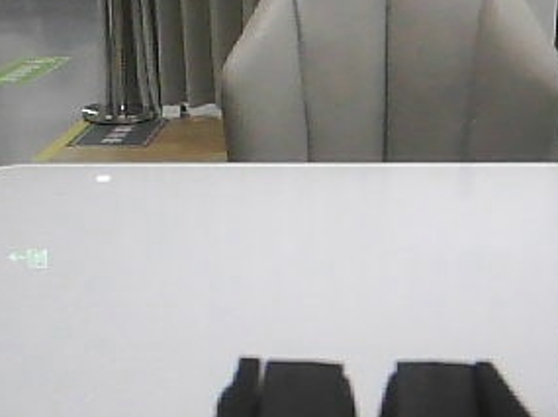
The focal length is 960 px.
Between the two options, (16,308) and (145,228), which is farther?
(145,228)

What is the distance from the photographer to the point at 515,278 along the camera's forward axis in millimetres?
661

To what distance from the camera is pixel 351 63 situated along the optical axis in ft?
4.501

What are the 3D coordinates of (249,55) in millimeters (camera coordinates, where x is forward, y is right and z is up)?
(1292, -39, 204)

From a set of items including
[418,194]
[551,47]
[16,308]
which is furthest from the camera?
[551,47]

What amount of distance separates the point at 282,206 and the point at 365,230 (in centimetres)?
8.8

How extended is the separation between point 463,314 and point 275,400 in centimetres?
52.9

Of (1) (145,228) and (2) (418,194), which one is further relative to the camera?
(2) (418,194)

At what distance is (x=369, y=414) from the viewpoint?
50.7 centimetres

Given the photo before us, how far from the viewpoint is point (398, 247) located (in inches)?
28.40

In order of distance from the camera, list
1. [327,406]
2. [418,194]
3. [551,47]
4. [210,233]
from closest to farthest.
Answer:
[327,406] < [210,233] < [418,194] < [551,47]

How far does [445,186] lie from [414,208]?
68mm

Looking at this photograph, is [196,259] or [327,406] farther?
[196,259]

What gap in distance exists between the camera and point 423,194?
836 millimetres

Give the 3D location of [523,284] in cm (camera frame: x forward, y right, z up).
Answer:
(65.3, 16.9, -5.3)

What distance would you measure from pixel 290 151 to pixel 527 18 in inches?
14.99

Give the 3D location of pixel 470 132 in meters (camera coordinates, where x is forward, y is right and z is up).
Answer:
(1.347, 0.273, 0.109)

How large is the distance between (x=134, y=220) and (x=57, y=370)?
0.795ft

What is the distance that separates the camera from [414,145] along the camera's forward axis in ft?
4.548

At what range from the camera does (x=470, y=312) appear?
2.014 feet

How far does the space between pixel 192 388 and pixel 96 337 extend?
0.090m

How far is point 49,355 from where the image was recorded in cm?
57.8

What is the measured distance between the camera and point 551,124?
1.265 m
